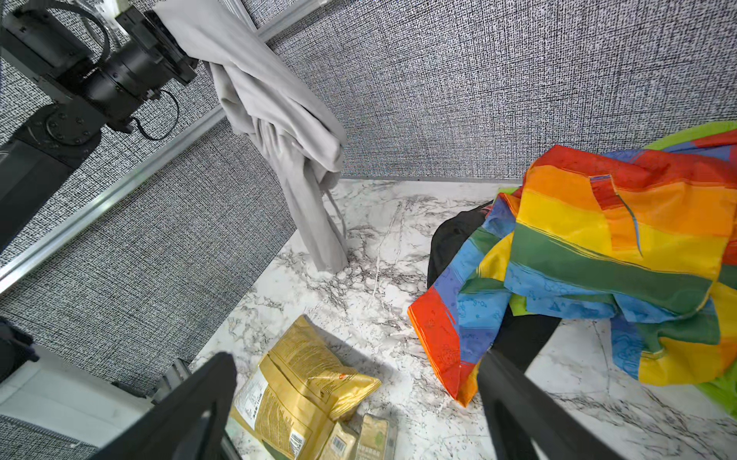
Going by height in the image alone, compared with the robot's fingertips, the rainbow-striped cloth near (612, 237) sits higher.
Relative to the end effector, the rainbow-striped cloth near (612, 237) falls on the right.
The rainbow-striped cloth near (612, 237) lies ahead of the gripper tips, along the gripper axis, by 21.6 cm.
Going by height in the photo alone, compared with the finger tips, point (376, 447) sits lower.
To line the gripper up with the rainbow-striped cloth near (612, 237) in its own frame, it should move 32.5 cm to the right and 7.5 cm down.
